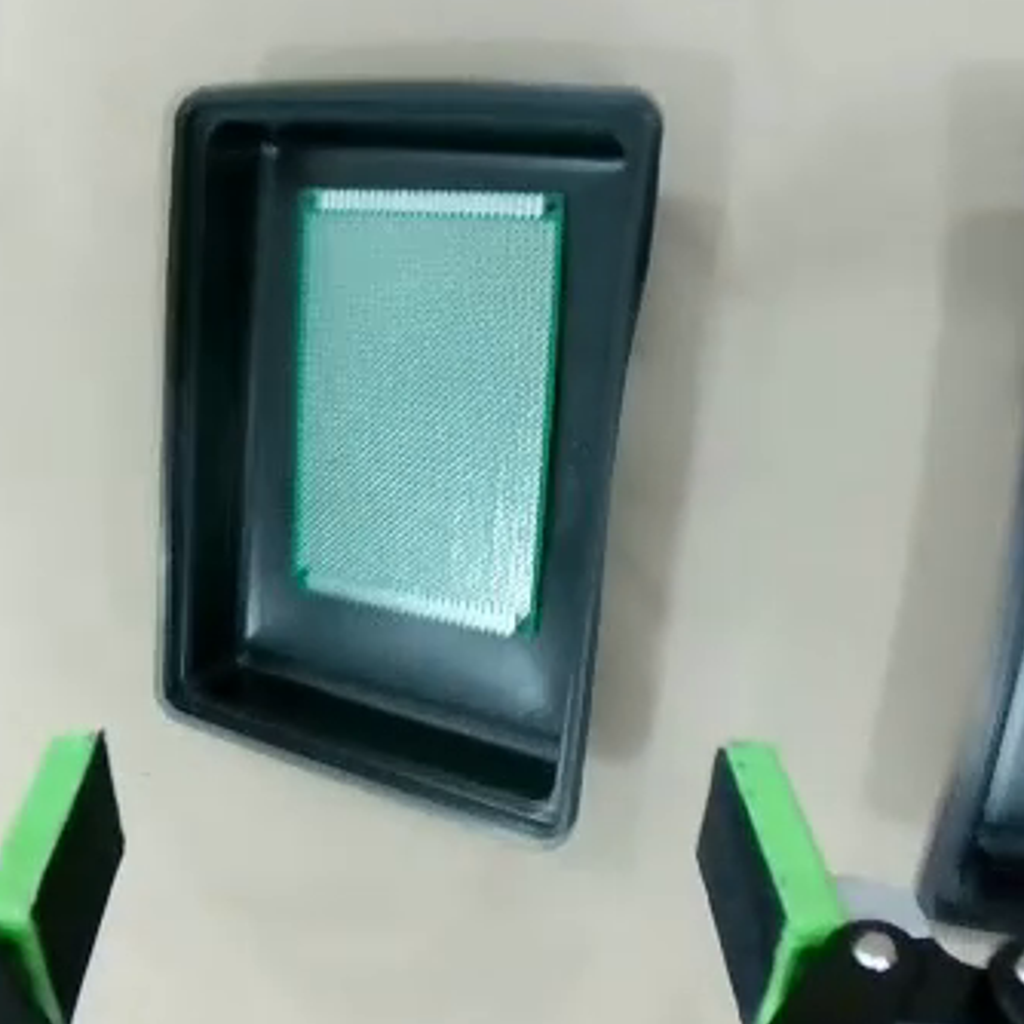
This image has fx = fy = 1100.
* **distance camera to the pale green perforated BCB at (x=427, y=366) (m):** 0.303
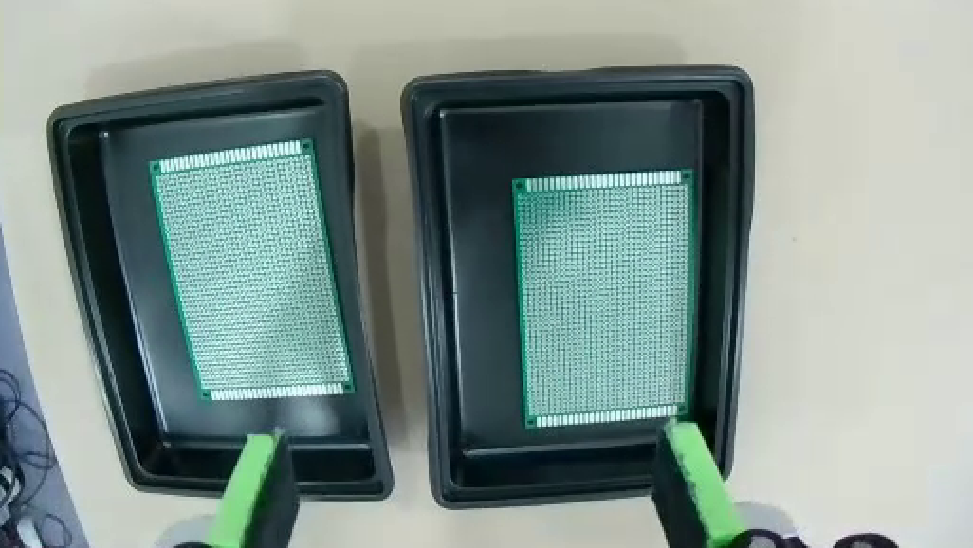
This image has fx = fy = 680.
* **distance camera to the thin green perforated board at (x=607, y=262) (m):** 0.300
